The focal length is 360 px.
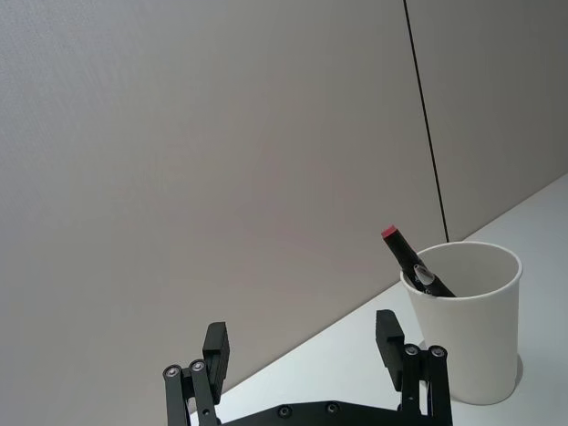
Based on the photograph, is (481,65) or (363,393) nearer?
(363,393)

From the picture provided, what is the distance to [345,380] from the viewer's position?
13.93 inches

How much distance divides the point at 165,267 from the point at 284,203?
138 millimetres

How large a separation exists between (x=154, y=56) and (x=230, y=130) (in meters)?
0.09

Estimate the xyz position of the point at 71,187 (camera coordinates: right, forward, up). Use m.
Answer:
(-0.177, 0.299, 0.021)

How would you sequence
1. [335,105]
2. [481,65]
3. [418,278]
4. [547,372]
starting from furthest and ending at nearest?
[481,65] → [335,105] → [547,372] → [418,278]

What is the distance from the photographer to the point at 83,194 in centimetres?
30.4

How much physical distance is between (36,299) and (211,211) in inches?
6.46

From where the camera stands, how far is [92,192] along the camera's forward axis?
12.10 inches

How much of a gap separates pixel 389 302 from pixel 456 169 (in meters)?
0.22

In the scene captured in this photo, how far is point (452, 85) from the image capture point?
488 mm

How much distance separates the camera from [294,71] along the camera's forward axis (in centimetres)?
38.0

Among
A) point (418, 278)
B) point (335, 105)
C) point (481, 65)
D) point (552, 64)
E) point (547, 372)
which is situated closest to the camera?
point (418, 278)

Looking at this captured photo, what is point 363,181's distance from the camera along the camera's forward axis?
43.9cm

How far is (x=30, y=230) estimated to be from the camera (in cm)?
29.0

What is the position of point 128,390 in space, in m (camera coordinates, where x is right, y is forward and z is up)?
(-0.147, 0.339, -0.167)

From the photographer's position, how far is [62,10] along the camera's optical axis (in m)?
0.28

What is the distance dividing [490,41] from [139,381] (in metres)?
0.62

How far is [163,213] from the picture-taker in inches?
13.25

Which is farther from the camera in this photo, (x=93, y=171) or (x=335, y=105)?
(x=335, y=105)

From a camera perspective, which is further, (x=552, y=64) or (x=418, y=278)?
(x=552, y=64)

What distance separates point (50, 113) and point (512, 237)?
0.58 metres

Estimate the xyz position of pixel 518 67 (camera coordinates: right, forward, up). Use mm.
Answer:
(362, 543, 224)
